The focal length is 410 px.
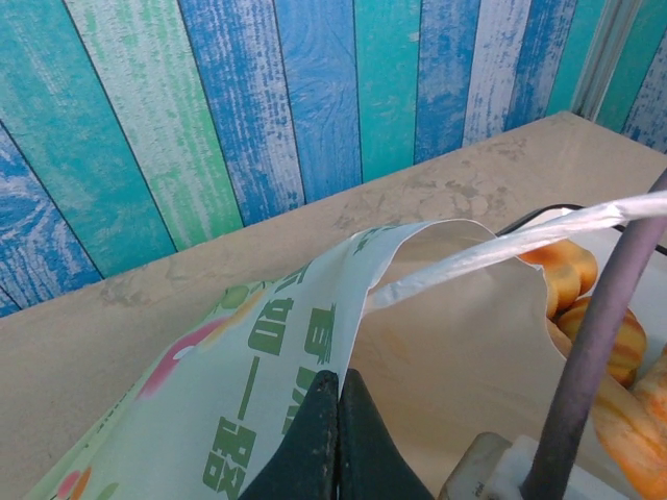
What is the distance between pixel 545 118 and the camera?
706mm

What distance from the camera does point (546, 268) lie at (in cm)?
38.9

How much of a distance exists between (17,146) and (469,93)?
1.903ft

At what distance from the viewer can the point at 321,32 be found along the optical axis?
0.466m

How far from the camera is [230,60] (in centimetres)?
44.0

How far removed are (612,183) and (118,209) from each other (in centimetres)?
64.7

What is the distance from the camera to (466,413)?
199mm

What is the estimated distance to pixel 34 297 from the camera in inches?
19.13

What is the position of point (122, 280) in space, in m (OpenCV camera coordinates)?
(-0.259, 0.037, 0.491)

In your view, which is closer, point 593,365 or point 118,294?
point 593,365

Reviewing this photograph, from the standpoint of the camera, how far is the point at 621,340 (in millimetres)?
335

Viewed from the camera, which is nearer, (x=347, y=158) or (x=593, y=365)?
(x=593, y=365)

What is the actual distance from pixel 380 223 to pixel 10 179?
1.343ft

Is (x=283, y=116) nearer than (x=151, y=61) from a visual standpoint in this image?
No

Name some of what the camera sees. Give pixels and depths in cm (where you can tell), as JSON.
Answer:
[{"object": "paper bag", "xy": [262, 354], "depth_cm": 14.6}, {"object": "purple cable", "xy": [585, 354]}, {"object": "white loop handle", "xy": [500, 246]}]

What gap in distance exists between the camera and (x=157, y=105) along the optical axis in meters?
0.432

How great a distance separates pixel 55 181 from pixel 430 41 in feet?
1.584

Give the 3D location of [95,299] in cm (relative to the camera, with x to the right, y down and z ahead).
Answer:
(-28.1, 5.7, 47.3)
